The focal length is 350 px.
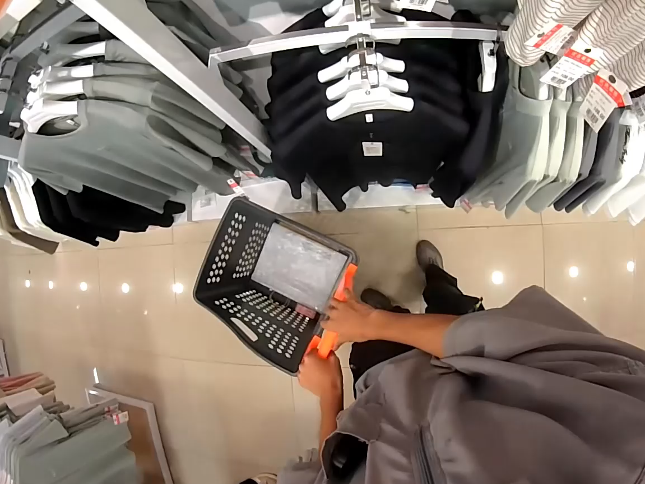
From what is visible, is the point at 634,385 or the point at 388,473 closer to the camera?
the point at 634,385

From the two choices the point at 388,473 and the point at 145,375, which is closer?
the point at 388,473

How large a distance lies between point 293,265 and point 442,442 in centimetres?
122.6

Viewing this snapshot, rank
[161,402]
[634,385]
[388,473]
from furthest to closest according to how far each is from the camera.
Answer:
1. [161,402]
2. [388,473]
3. [634,385]

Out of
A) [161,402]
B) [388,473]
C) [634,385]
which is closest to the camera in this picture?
[634,385]

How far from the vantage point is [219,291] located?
1.228m

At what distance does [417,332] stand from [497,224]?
1.162 metres

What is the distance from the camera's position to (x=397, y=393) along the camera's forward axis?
0.423 metres

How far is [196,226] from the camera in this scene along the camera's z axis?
5.617ft

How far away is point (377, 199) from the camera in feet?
4.637

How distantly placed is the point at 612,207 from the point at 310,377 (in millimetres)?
918

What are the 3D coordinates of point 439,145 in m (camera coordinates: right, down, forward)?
(0.287, -0.242, 0.801)

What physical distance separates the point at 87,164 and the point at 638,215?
1582 mm

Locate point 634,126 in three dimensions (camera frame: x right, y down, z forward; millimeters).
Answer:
(730, -277, 526)

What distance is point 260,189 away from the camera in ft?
4.722

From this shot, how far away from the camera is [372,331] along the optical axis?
55.5 centimetres

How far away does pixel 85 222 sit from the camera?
0.949 meters

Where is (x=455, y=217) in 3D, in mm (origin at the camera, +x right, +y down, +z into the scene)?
(569, -107, 1410)

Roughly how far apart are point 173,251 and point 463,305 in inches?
55.51

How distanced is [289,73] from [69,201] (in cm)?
75.7

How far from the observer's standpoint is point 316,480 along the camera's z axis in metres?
0.376

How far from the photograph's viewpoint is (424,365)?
46.2 centimetres
